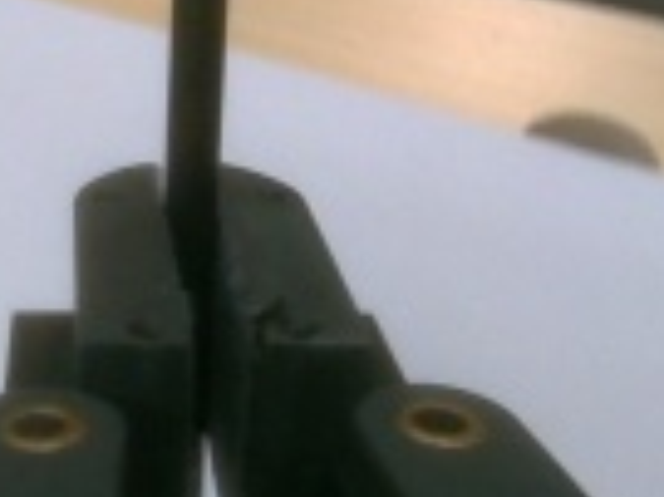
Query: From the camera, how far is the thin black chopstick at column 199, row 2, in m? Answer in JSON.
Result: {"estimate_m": 0.092}
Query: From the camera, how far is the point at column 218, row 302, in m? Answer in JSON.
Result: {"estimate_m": 0.090}
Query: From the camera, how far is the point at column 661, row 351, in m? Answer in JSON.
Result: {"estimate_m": 0.342}
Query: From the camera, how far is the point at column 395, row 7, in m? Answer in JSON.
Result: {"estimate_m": 0.456}
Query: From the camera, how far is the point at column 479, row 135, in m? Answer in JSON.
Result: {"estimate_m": 0.390}
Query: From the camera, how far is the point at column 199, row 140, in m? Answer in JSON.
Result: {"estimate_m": 0.095}
